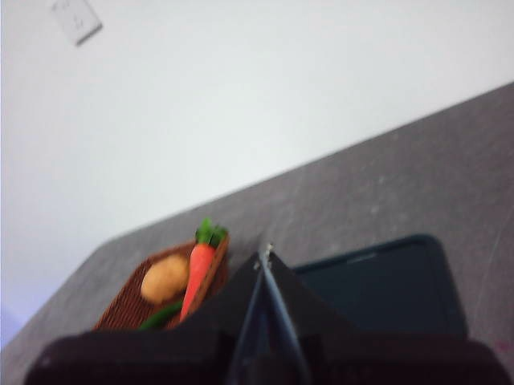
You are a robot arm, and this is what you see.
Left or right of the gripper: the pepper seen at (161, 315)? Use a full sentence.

Aligning the TCP with the pepper seen at (161, 315) requires a shift to the left.

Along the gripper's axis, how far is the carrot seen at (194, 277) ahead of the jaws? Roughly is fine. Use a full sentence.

The forward offset of the carrot seen at (194, 277) from the gripper's fingertips along the gripper's pointing direction is 13 inches.

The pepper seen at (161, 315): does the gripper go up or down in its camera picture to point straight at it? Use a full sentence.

In the wrist camera frame, the gripper points at the pepper seen at (161, 315) by going down.

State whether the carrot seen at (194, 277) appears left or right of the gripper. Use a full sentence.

To line up with the carrot seen at (194, 277), the gripper must shift left.

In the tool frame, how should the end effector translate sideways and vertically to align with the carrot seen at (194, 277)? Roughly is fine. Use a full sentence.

Aligning the claw with the carrot seen at (194, 277) in the tool frame takes 4 inches to the left and 9 inches down.

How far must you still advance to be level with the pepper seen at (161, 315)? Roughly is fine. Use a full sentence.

Only counting the approach direction, the pepper seen at (161, 315) is forward of the fingertip plane by 12 inches.

